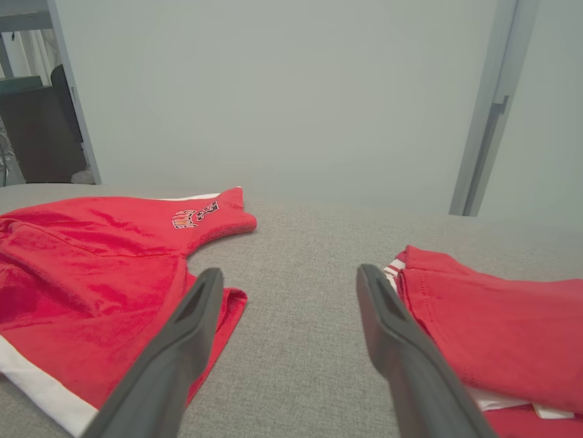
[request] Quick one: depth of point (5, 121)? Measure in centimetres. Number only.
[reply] 136.7
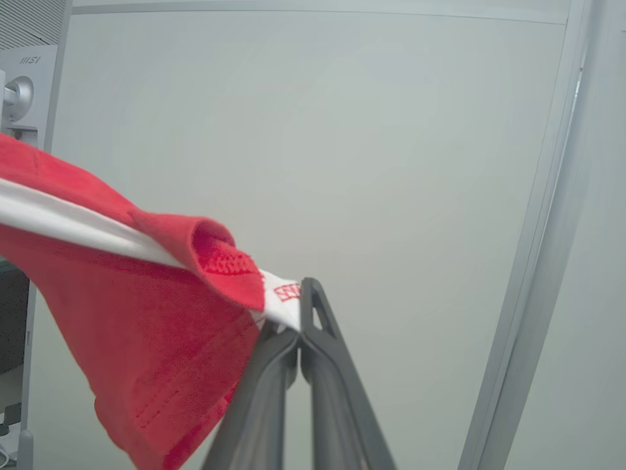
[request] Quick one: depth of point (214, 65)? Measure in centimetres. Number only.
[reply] 47.4
